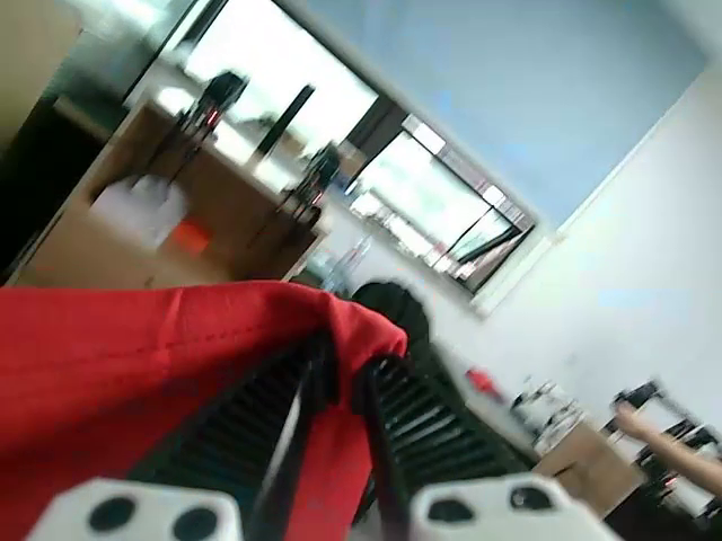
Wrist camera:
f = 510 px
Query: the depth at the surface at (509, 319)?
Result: Roughly 2.902m.
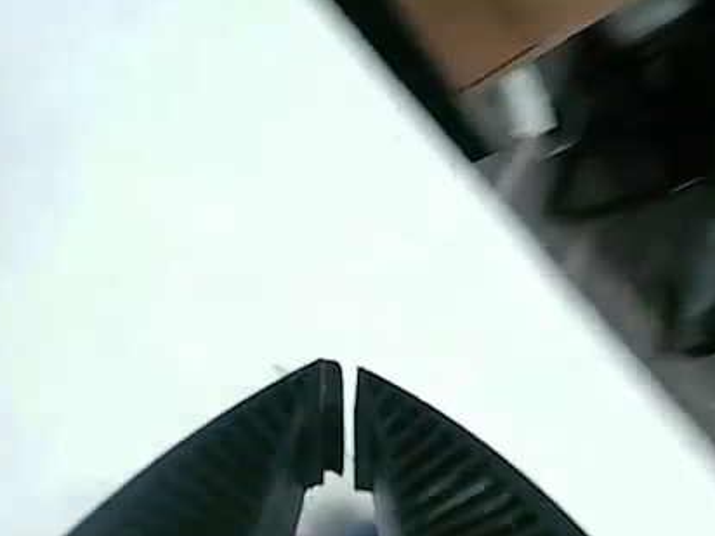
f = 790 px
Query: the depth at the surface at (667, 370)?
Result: Roughly 1.963m.
